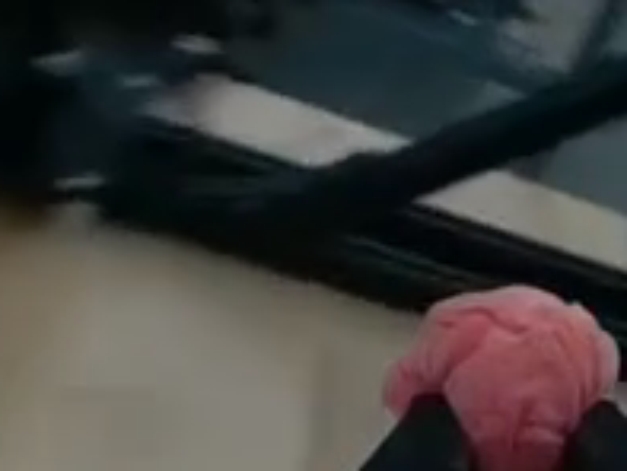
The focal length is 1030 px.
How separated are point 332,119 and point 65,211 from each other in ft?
0.704

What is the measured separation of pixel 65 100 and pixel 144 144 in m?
0.045

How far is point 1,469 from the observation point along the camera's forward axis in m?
0.333

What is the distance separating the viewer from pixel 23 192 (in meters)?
0.453

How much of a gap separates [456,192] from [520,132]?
17.6 cm

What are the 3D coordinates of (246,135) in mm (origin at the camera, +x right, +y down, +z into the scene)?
(-35, -55, 577)

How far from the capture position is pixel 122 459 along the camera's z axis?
1.155ft

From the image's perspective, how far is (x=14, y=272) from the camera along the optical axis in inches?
16.50

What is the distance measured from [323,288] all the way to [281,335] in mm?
47

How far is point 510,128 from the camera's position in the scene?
1.391 ft

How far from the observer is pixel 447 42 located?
8.938ft

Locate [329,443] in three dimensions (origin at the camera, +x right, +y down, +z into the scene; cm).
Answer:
(0.7, 8.0, 39.2)

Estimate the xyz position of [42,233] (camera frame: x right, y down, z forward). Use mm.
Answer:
(-112, 0, 446)

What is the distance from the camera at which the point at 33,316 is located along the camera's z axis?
40.0cm

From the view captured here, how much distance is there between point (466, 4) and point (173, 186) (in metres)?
2.427

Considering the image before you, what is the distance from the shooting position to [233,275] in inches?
18.29

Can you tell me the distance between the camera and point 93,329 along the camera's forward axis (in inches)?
15.91
